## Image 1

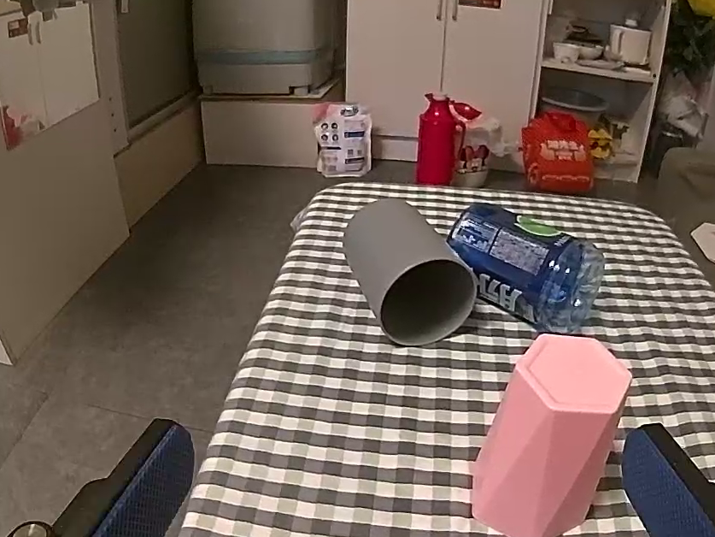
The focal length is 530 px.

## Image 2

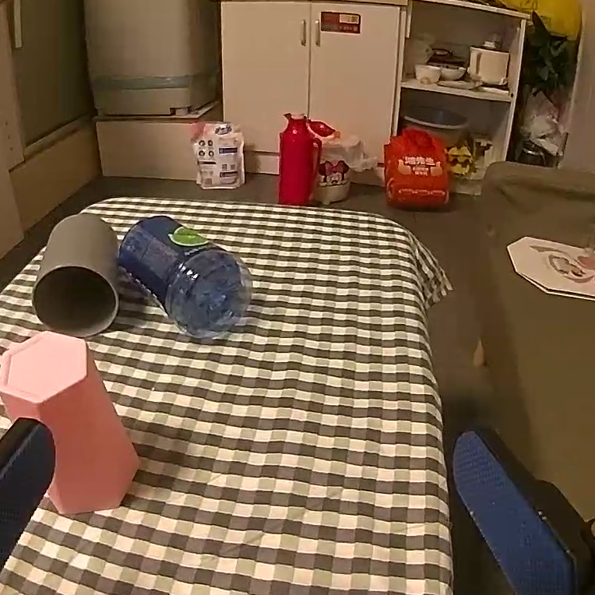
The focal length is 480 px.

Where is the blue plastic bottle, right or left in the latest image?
left
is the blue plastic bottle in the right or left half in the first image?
right
